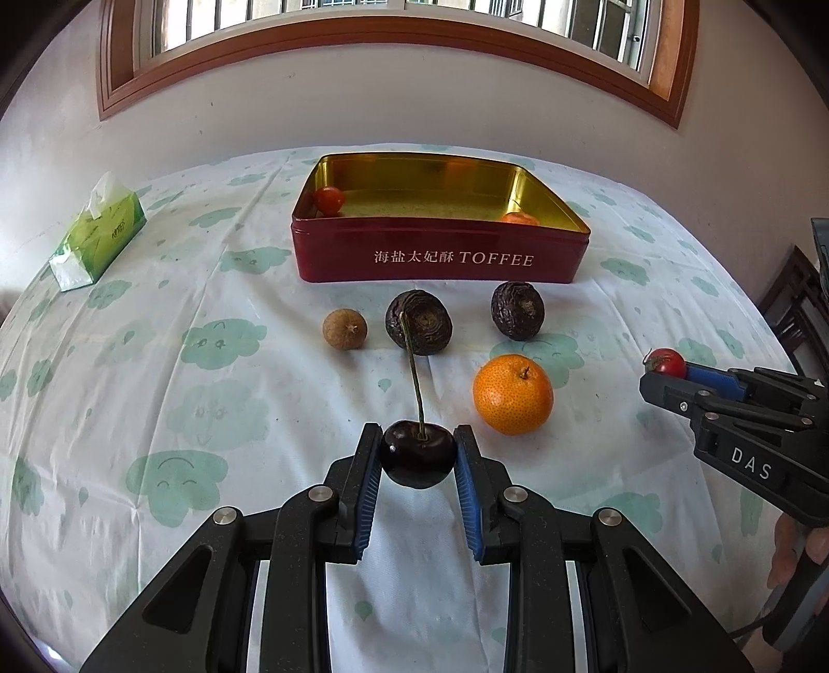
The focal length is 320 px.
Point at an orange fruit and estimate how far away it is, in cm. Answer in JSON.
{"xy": [511, 389], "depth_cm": 14.2}
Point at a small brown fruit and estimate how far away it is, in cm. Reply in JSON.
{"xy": [343, 325], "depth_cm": 17.2}
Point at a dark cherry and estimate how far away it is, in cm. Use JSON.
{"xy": [413, 461], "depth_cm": 10.3}
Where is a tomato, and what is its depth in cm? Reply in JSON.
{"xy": [663, 361], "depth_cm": 14.5}
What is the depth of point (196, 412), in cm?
14.8
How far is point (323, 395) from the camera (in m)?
0.17
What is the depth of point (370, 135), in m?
0.56
